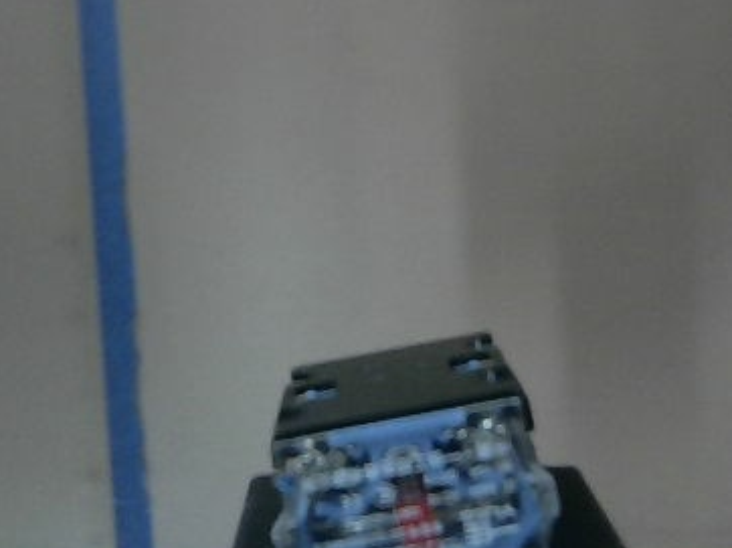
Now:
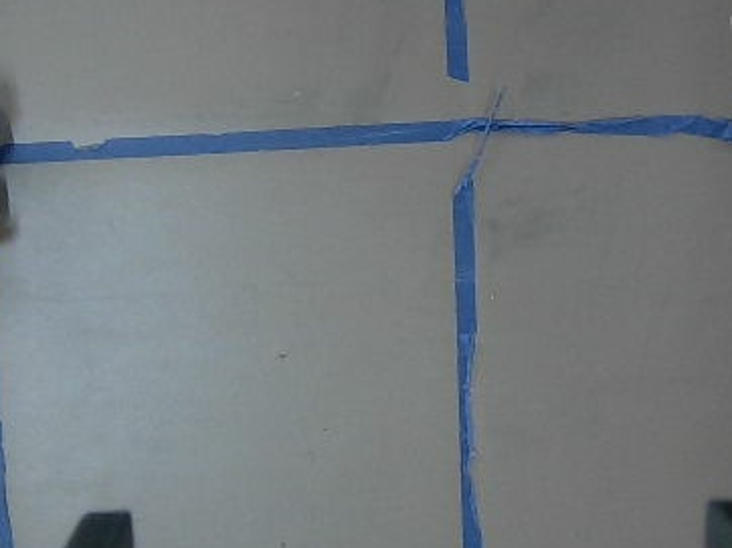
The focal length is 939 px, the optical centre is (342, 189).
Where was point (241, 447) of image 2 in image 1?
out of view
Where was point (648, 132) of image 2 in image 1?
out of view
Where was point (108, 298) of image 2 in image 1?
out of view
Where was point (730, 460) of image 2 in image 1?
out of view
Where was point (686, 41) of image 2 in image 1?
out of view
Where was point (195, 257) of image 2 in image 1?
out of view
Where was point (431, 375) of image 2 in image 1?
out of view
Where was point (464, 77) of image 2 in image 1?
out of view
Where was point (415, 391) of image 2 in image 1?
out of view
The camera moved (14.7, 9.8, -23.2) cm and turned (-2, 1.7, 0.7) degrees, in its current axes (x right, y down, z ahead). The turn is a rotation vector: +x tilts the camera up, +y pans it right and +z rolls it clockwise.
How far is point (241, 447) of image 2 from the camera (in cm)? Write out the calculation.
In image 1: out of view, so can't triangulate
Estimated depth: about 47.4 cm
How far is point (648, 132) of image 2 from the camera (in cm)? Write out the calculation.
In image 1: out of view, so can't triangulate
Estimated depth: about 44.4 cm
